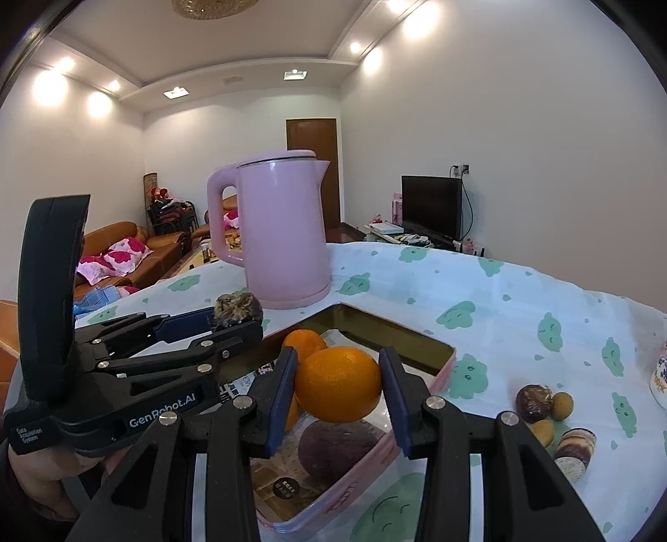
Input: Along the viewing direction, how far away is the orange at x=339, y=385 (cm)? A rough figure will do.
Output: 10
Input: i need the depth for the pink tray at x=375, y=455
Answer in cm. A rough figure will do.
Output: 12
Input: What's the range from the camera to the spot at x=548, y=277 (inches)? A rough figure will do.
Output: 12
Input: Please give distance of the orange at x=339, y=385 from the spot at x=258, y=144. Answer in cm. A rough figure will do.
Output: 446
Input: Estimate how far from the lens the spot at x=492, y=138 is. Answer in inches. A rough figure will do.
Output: 47
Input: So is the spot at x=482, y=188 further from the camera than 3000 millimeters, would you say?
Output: No.
